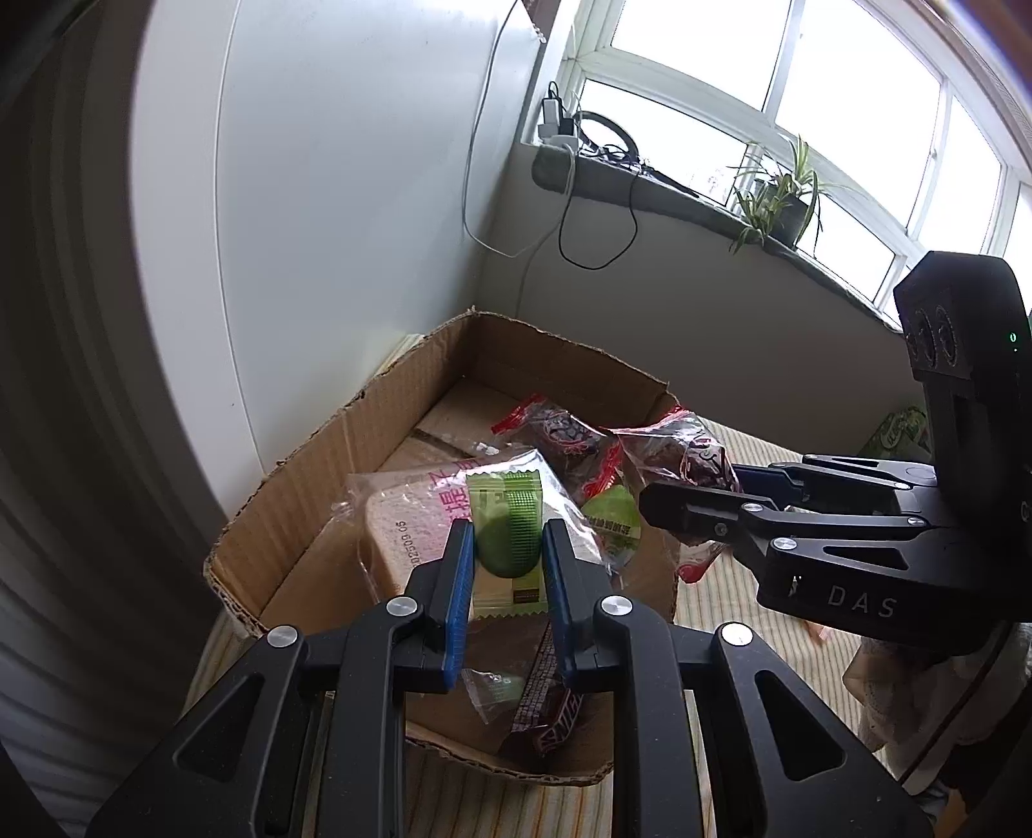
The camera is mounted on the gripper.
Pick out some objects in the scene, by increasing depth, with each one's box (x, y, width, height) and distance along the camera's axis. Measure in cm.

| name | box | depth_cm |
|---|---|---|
| cardboard box | [204, 312, 472, 472] | 15.7 |
| packaged bread | [347, 447, 255, 152] | 16.2 |
| potted green plant | [729, 138, 97, 115] | 49.6 |
| white power adapter | [537, 97, 24, 45] | 57.8 |
| black cable | [581, 144, 68, 29] | 100.8 |

